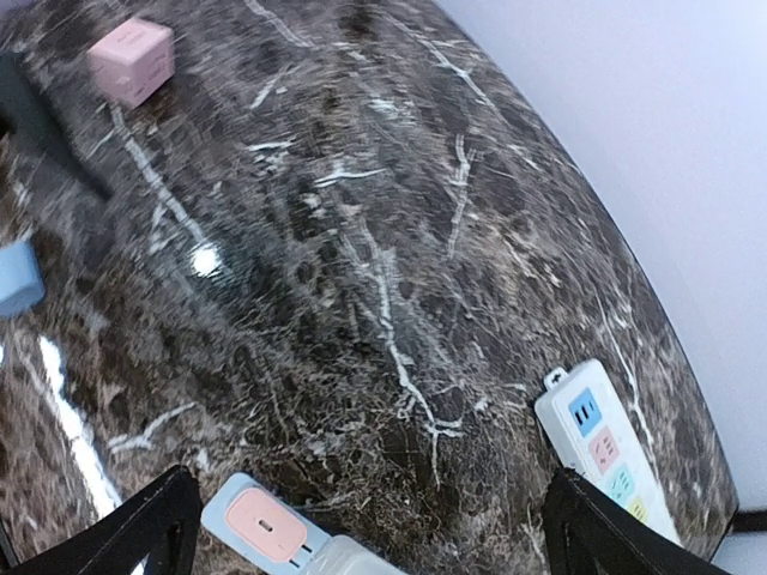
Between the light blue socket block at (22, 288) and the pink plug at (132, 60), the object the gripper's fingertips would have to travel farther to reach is the pink plug.
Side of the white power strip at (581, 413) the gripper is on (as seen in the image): left
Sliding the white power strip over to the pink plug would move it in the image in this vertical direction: up.
